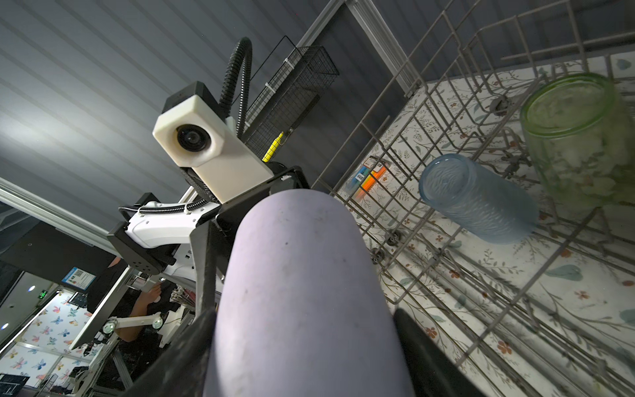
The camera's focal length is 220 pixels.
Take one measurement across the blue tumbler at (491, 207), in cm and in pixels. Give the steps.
Real size: about 15.4 cm
Opposite edges: (426, 167), (531, 231)
Apparent size = sqrt((531 - 426)^2 + (231 - 167)^2) = 123 px
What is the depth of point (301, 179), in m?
0.185
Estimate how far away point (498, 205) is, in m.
0.262
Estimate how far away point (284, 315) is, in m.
0.066
